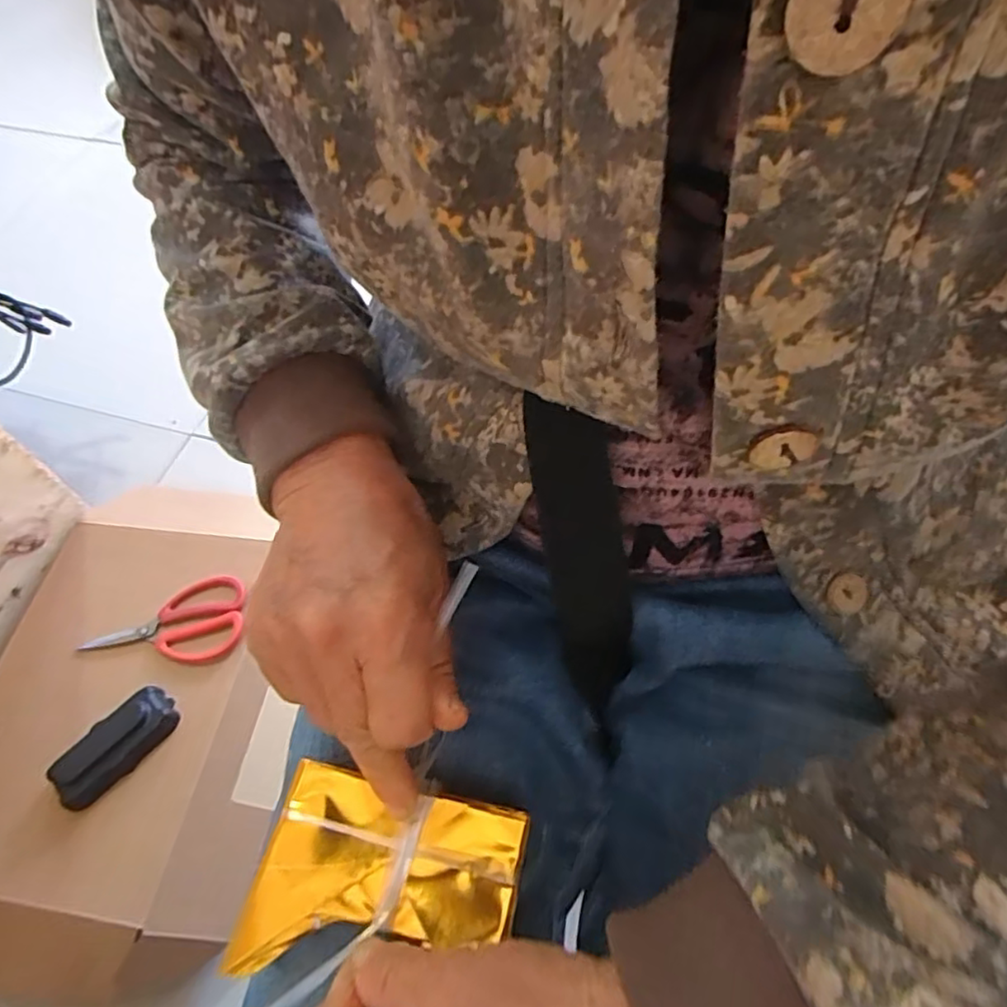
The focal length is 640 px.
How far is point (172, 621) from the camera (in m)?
0.623
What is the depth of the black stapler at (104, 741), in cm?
56.2
